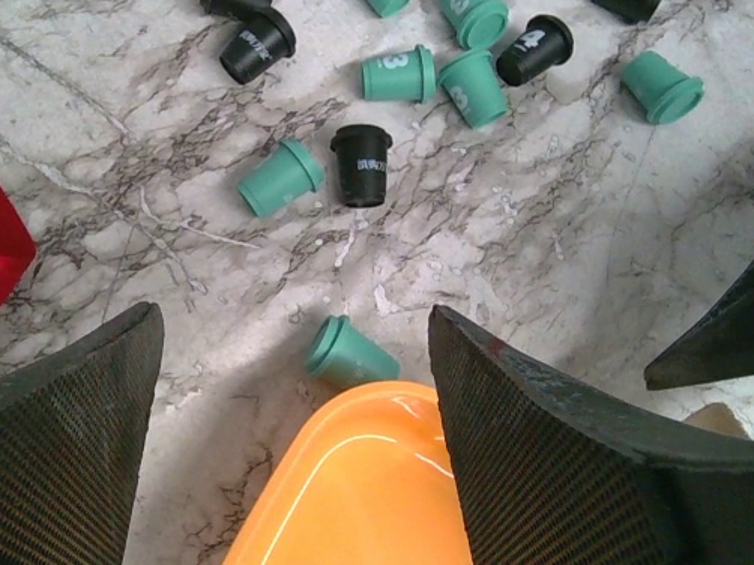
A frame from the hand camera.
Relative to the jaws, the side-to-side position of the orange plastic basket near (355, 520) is 3.3 centimeters to the right.
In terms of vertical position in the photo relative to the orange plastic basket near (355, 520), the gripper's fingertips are further up.
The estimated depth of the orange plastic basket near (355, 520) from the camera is 28.6 centimeters.
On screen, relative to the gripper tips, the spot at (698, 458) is lower.
